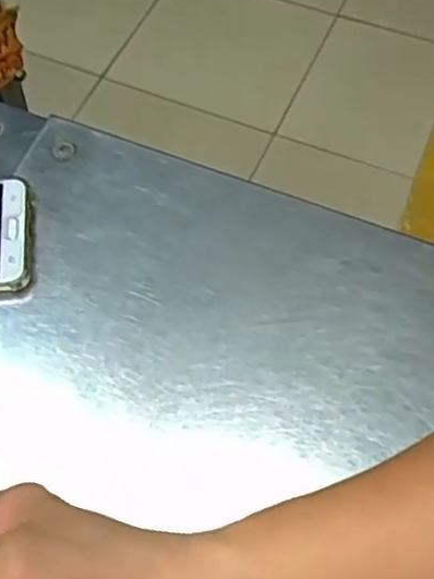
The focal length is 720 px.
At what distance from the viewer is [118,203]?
1.458ft

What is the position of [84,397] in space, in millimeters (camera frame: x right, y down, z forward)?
(-73, 60, 391)

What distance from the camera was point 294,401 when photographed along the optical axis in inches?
15.23

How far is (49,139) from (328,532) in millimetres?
308

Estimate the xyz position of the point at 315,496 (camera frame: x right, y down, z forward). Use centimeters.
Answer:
(4.1, 8.7, 30.1)

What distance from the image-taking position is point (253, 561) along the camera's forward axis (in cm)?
27.2

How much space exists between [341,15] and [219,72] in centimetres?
32.1

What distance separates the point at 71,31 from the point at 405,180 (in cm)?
75.0

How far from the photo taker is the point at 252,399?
1.270 feet

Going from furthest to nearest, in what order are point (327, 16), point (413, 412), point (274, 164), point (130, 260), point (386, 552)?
point (327, 16)
point (274, 164)
point (130, 260)
point (413, 412)
point (386, 552)

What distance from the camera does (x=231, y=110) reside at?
150.0 centimetres

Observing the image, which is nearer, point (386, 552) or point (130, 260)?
point (386, 552)

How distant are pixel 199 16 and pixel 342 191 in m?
0.54

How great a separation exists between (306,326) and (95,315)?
0.393ft

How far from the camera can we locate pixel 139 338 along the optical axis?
0.40 metres

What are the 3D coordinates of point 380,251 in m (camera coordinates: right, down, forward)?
(0.095, -0.022, 0.429)

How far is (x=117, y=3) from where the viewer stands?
1.62m

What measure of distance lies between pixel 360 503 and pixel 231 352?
128 millimetres

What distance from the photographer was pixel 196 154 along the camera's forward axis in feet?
4.99

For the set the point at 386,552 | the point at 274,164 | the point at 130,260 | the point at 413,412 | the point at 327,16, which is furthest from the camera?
the point at 327,16

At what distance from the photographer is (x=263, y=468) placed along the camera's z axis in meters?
0.37

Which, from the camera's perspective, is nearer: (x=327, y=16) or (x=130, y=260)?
(x=130, y=260)

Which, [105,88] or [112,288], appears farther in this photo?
[105,88]
